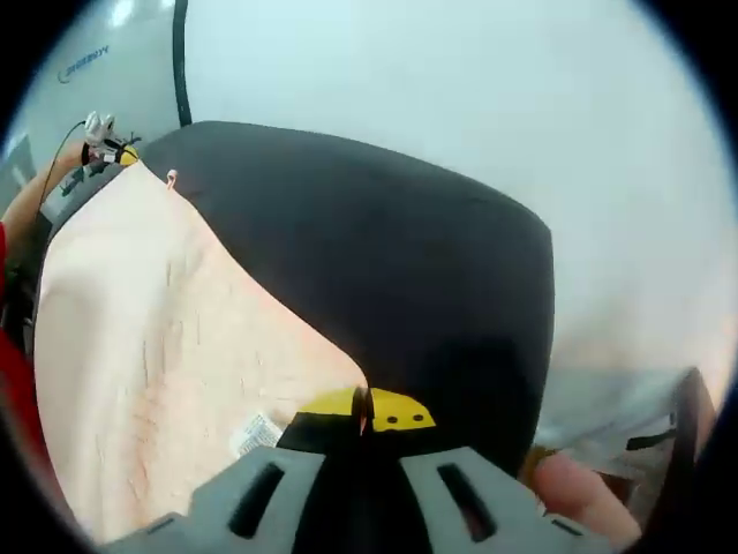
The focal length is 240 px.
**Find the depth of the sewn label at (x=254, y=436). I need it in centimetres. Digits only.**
9

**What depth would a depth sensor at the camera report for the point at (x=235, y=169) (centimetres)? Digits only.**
30

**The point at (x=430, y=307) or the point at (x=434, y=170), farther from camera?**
point at (x=434, y=170)

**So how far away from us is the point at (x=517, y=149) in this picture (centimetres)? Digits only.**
26

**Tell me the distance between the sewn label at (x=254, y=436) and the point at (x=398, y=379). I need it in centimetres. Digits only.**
9

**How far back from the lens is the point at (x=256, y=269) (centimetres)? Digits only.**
17

